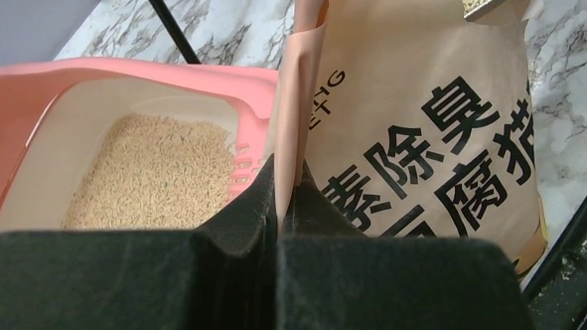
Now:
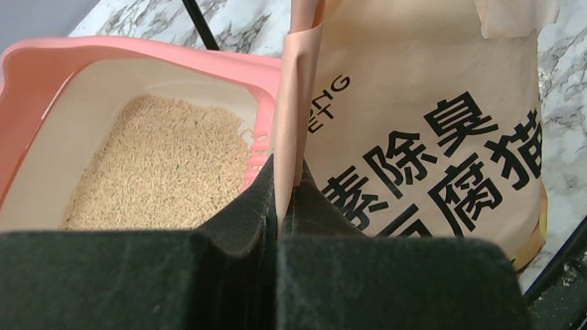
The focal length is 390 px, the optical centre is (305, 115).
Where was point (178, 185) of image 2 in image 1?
[167, 203]
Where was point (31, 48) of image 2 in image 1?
[7, 75]
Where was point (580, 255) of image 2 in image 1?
[577, 247]
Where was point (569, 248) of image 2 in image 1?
[566, 241]
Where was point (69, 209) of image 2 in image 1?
hidden
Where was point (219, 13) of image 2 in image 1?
[200, 26]
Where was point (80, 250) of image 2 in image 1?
on the gripper
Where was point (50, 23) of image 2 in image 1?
[33, 49]
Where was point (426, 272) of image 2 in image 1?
on the gripper
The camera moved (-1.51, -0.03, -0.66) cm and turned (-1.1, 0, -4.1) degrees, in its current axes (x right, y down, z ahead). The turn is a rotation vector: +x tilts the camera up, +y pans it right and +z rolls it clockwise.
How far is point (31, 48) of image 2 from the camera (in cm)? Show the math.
Match in image 1: (7, 75)
Lens distortion: small
Without the rotation = (7, 75) rotated by (1.1, 0, 4.1) degrees = (10, 46)
Disparity in x = 10 - 31 = -21 px
Pixels from centre = 10 - 305 = -295 px
Depth = (focal length * move right - pixels from centre * move ahead) / disparity = (390 * (-1.51) - (-295) * (-0.66)) / (-21) = (-588.9 - 194.7) / (-21) = -783.6 / (-21) = 37.3 cm
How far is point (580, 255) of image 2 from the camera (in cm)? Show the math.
Match in image 1: (577, 247)
Lens distortion: small
Without the rotation = (577, 247) rotated by (1.1, 0, 4.1) degrees = (565, 258)
Disparity in x = 565 - 580 = -15 px
Pixels from centre = 565 - 305 = 260 px
Depth = (focal length * move right - pixels from centre * move ahead) / disparity = (390 * (-1.51) - 260 * (-0.66)) / (-15) = (-588.9 - (-171.6)) / (-15) = -417.3 / (-15) = 27.8 cm
